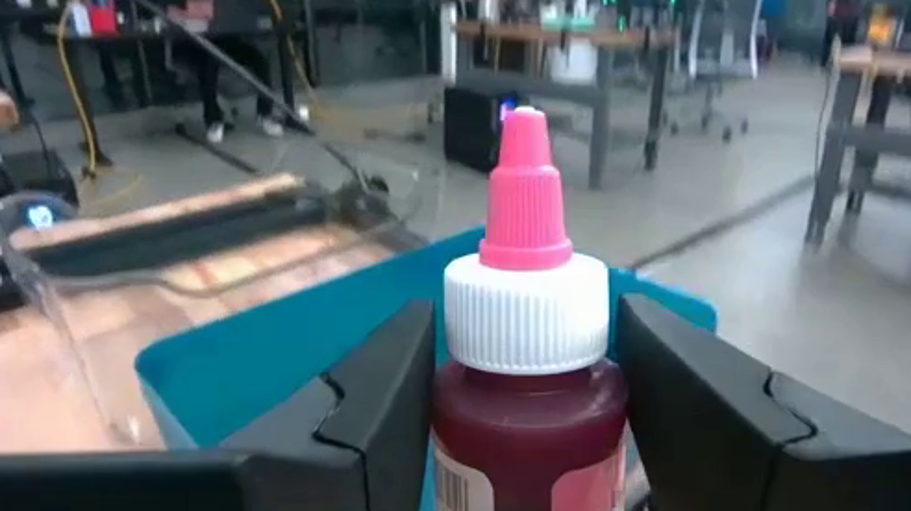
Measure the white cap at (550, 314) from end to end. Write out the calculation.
Real size ≈ 2.5 cm
Opposite edges: (445, 314), (608, 314)
Size in the image = 608 - 445 = 163 px
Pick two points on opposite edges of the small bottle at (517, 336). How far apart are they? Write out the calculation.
Real size ≈ 2.5 cm
Opposite edges: (447, 336), (606, 336)
Size in the image = 606 - 447 = 159 px
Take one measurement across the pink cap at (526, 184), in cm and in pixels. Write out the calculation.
Real size ≈ 2.6 cm
Opposite edges: (526, 108), (526, 269)
Size in the image = 269 - 108 = 161 px
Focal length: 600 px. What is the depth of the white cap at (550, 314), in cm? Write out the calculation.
Distance = focal length × real size / size in the image = 600 × 2.5 / 163 = 9.2 cm
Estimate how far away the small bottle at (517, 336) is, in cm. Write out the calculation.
Distance = focal length × real size / size in the image = 600 × 2.5 / 159 = 9.4 cm
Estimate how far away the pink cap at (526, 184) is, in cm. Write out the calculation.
Distance = focal length × real size / size in the image = 600 × 2.6 / 161 = 9.7 cm
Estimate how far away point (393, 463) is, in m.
0.069
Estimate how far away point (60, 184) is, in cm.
187.1
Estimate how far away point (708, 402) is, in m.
0.072
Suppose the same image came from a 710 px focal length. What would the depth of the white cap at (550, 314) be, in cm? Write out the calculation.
Distance = focal length × real size / size in the image = 710 × 2.5 / 163 = 10.9 cm
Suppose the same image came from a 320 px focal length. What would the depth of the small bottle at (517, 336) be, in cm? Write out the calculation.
Distance = focal length × real size / size in the image = 320 × 2.5 / 159 = 5.0 cm
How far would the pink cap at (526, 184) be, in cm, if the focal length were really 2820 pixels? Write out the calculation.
Distance = focal length × real size / size in the image = 2820 × 2.6 / 161 = 45.5 cm
